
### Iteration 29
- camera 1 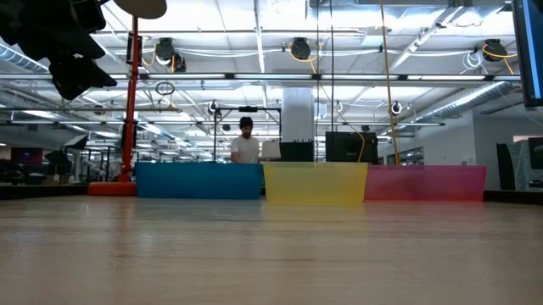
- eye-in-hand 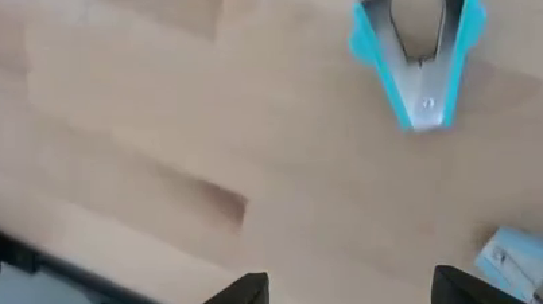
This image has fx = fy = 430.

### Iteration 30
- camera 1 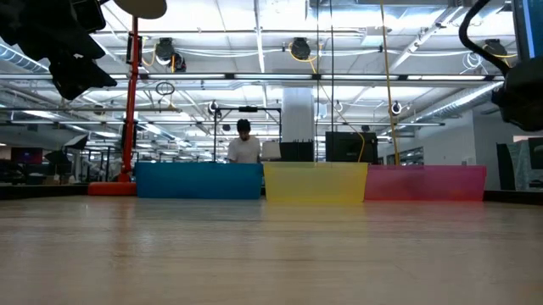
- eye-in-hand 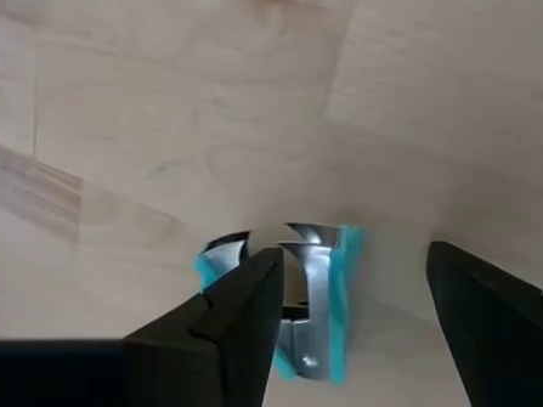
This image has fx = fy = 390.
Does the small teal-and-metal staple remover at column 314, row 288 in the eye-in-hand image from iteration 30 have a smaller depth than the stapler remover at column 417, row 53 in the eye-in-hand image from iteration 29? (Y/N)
Y
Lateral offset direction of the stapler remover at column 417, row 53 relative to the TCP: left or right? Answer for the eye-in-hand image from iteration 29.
right
